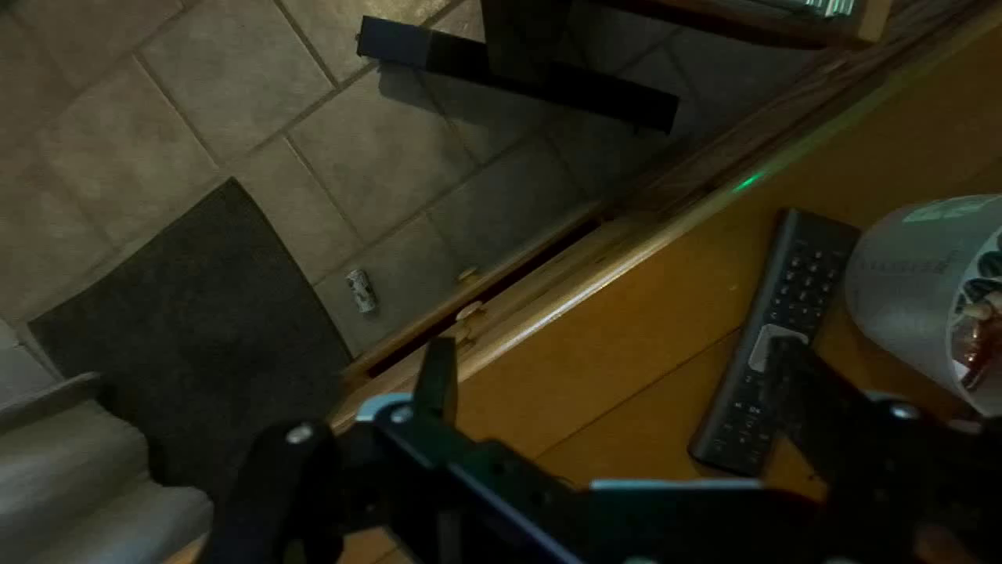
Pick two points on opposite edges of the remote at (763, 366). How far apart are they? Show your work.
True size ~ 18.5 cm
Edges: (722, 469), (823, 218)
Apparent size = sqrt((823 - 722)**2 + (469 - 218)**2) = 271 px
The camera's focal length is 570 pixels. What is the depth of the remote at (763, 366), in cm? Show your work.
Distance from the camera = focal length * true size / apparent size = 570 * 18.5 / 271 = 38.9 cm
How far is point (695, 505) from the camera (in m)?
0.091
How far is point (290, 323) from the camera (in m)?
1.277
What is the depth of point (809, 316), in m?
0.398
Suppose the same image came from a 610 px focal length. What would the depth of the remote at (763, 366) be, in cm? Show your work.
Distance from the camera = focal length * true size / apparent size = 610 * 18.5 / 271 = 41.6 cm
